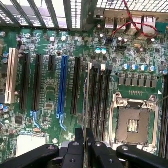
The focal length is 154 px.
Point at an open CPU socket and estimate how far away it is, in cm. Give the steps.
Pixel: (134, 122)
Edge pixels: (117, 119), (157, 122)
Size in the image = √((157 − 117)² + (122 − 119)²) = 40 px
True size ≈ 6.4 cm
Depth = focal length × true size / size in the image = 154 × 6.4 / 40 = 24.6 cm
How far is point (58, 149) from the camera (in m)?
0.104
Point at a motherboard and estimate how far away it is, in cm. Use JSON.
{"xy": [48, 44], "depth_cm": 24.9}
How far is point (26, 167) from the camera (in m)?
0.084
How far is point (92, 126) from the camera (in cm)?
24.3
